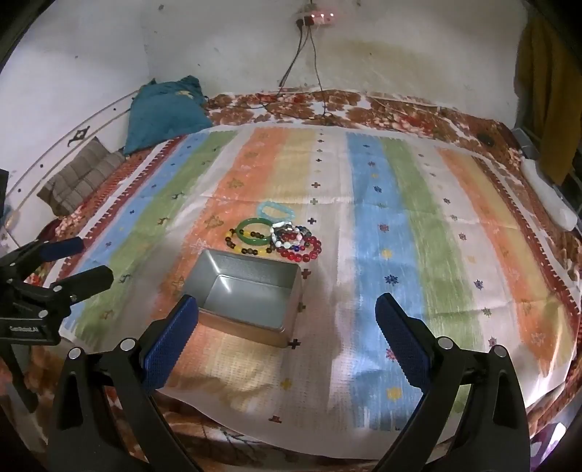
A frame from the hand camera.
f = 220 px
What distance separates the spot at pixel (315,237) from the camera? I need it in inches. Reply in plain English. Depth: 15.1 inches.
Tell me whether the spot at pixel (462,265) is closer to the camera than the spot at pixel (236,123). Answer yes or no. yes
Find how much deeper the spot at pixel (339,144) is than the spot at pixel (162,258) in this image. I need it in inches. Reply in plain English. 10.3 inches, approximately.
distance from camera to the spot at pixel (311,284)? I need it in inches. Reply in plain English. Maybe 12.9 inches.
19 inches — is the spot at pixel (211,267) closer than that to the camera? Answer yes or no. yes
